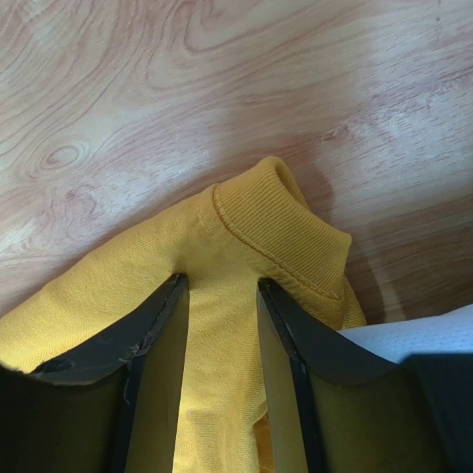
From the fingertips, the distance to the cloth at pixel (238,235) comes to 0.030 metres.
